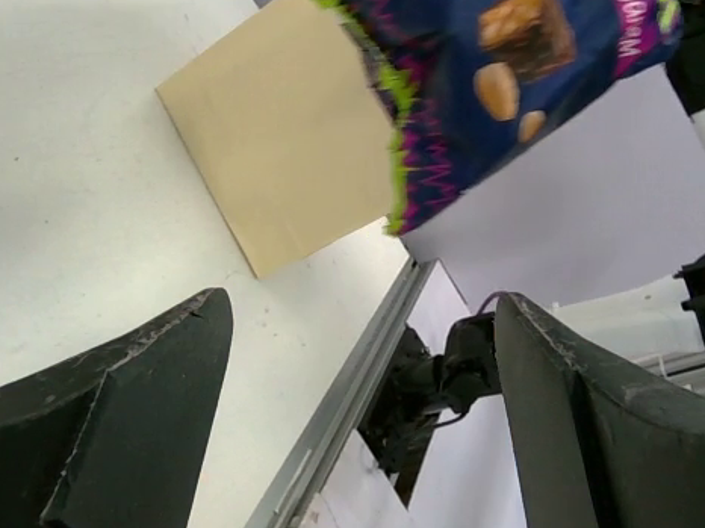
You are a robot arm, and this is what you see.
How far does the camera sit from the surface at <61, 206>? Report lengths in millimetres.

~444mm

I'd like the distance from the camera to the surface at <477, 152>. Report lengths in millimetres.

~234mm

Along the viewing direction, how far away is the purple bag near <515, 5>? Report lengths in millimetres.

~210mm

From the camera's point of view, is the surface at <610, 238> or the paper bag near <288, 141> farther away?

the surface at <610, 238>

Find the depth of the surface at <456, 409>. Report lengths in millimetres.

~657mm

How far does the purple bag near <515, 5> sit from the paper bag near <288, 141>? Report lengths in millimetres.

~331mm

